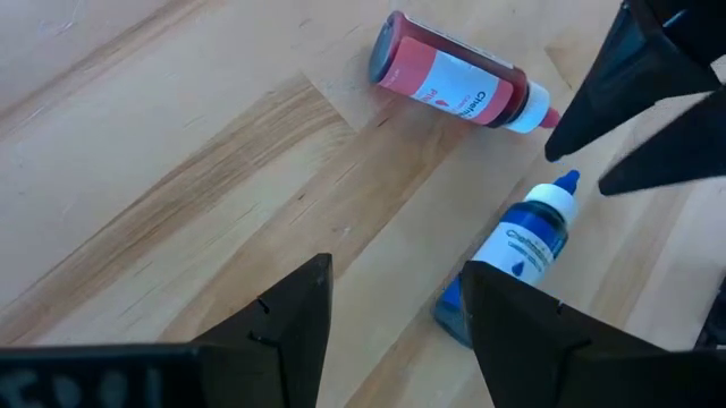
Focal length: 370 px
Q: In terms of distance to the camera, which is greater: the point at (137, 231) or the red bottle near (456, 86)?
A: the red bottle near (456, 86)
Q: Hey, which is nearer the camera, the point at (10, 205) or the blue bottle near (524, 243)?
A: the point at (10, 205)
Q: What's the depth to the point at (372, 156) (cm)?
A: 19.0 cm
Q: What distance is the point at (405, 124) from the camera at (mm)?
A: 199 mm
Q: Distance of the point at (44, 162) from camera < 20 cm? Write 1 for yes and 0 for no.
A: 1
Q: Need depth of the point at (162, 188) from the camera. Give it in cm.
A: 15.4 cm
